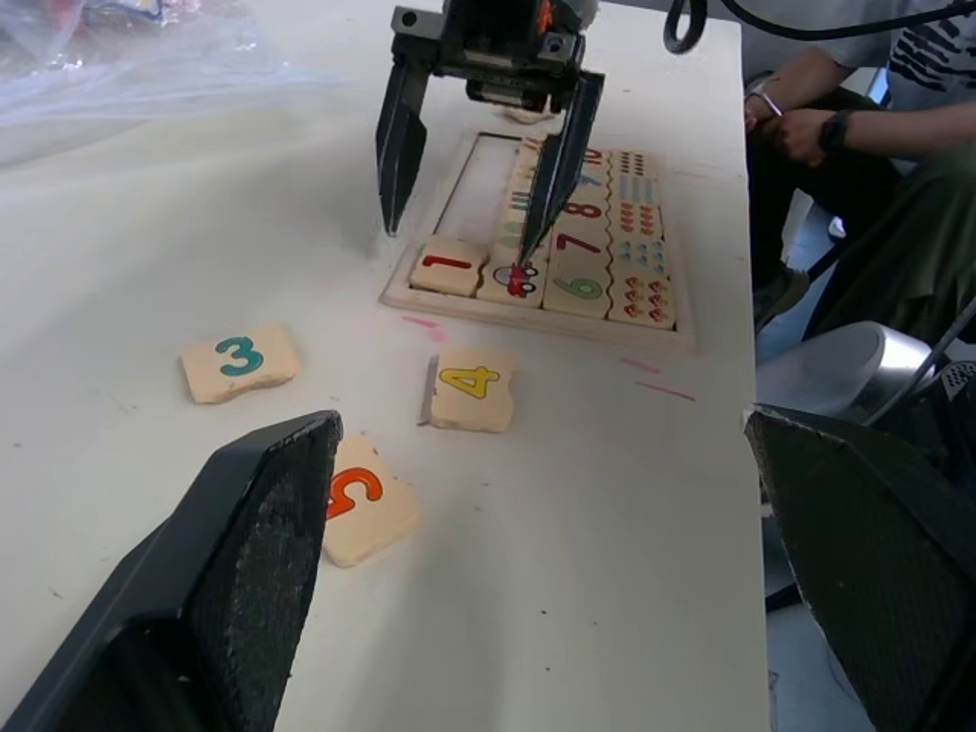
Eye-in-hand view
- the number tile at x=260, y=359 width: 3.7 centimeters
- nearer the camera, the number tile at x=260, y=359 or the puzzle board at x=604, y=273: the number tile
